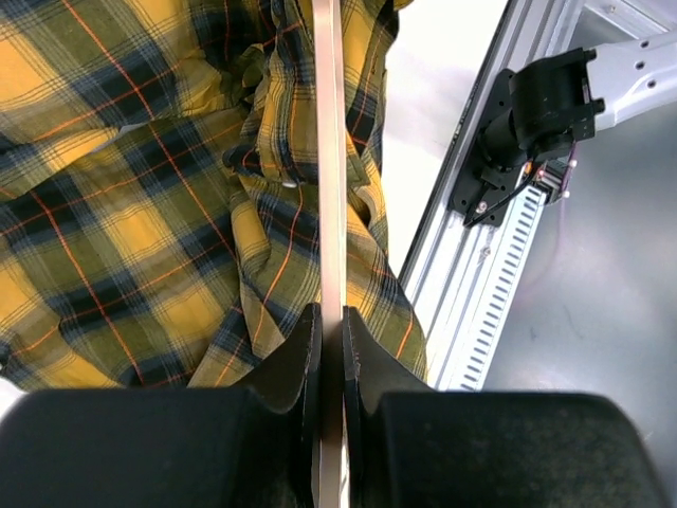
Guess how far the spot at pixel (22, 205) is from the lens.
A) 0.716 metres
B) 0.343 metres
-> B)
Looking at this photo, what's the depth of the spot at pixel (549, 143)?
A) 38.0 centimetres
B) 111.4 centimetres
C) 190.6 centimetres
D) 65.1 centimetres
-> A)
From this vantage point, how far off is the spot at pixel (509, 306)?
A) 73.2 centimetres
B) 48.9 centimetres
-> B)
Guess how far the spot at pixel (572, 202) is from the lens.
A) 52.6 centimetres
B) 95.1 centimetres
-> A)
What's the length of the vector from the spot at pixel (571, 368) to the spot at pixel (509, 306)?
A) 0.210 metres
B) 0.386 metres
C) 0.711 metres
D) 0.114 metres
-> D)
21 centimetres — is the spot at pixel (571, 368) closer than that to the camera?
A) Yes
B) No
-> B)
